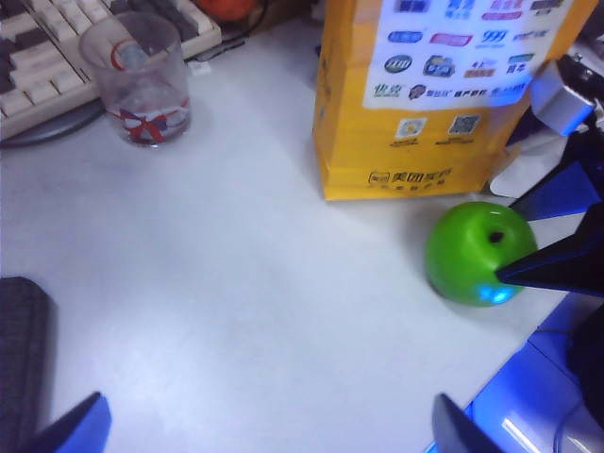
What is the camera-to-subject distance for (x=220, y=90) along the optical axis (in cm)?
45.5

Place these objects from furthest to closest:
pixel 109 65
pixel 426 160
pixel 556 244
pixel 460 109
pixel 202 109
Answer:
pixel 202 109
pixel 109 65
pixel 426 160
pixel 460 109
pixel 556 244

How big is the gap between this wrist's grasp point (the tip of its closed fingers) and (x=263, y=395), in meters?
0.219

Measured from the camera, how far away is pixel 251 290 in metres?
0.339

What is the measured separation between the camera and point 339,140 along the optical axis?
31.9cm

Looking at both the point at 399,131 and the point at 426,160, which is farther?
the point at 426,160

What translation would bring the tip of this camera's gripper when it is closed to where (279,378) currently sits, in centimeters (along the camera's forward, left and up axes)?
(21.0, 1.2, -7.0)

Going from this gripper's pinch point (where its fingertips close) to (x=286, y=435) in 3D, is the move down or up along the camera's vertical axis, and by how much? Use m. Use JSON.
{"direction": "down", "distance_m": 0.101}

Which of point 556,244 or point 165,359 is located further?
point 165,359

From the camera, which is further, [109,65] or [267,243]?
[109,65]

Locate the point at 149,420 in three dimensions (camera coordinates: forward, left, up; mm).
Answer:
(285, 106, -128)

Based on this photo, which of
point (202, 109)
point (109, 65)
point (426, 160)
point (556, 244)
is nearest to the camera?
point (556, 244)

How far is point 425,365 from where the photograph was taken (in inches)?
12.51

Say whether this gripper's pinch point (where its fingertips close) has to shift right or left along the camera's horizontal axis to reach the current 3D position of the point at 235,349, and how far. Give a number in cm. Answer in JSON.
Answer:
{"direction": "left", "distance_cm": 4.5}

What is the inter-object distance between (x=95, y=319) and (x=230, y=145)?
195mm

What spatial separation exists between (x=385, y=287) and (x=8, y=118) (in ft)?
1.161

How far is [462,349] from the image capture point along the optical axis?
32.6cm

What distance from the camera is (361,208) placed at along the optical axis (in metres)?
0.388

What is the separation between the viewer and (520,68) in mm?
269

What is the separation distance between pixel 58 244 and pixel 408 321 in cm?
28.6

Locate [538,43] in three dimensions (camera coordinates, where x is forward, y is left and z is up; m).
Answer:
(0.254, -0.135, 0.109)

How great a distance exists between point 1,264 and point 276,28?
38.2cm

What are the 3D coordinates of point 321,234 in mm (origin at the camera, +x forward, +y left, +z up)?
(370, -10, -6)

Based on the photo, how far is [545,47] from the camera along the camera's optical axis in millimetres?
258

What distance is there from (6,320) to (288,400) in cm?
19.8

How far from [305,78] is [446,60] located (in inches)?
9.46

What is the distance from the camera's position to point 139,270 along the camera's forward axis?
34.1 cm
